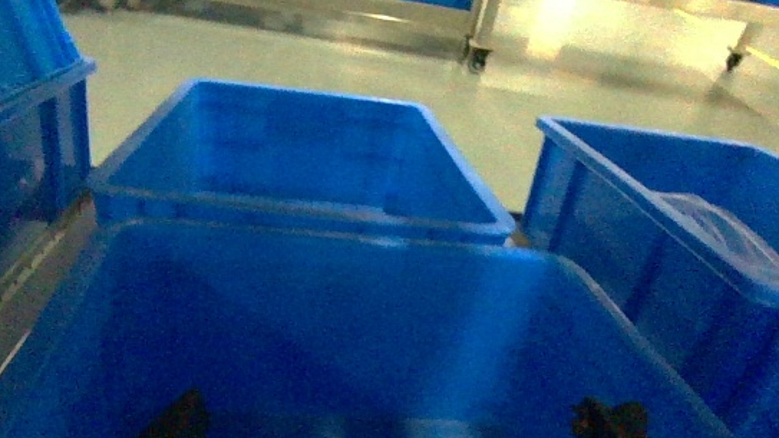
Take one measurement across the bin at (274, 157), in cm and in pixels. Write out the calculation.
True size ≈ 32.0 cm
Edge pixels: (118, 148), (471, 169)
Apparent size = √((471 − 118)² + (169 − 148)²) = 354 px
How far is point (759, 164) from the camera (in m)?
0.840
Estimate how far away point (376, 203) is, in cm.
85.7
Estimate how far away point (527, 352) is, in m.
0.434
